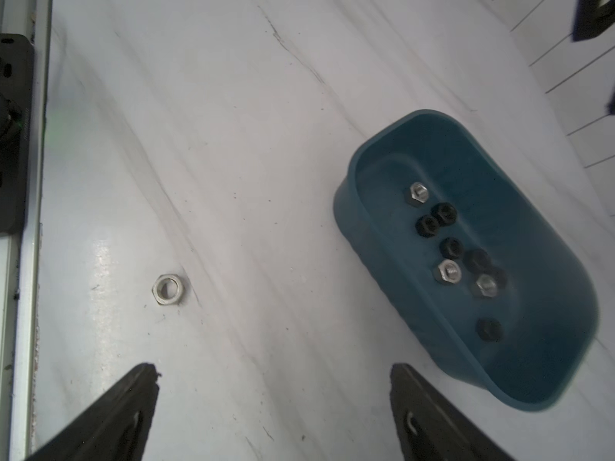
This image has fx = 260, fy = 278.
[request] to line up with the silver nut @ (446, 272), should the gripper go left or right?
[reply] right
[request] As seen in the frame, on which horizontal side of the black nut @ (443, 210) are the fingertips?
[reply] left
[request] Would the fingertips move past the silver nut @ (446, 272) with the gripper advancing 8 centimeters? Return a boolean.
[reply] false
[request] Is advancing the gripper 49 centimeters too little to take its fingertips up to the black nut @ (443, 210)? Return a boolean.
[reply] false
